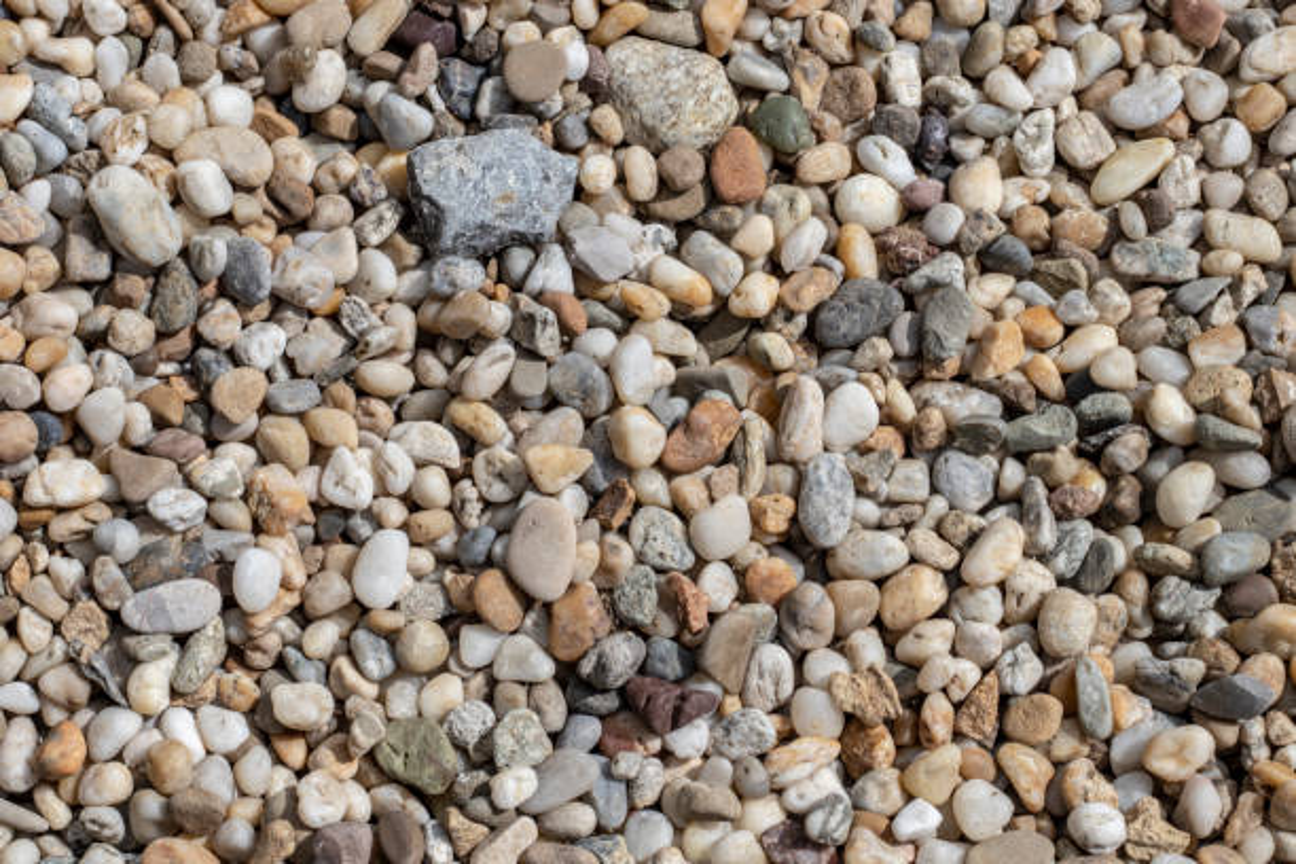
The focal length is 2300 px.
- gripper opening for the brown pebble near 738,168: 1.6 centimeters.
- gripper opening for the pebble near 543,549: 1.9 centimeters.
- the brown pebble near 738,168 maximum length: 2.3 centimeters.
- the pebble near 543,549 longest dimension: 2.9 centimeters.
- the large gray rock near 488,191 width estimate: 5.0 centimeters.
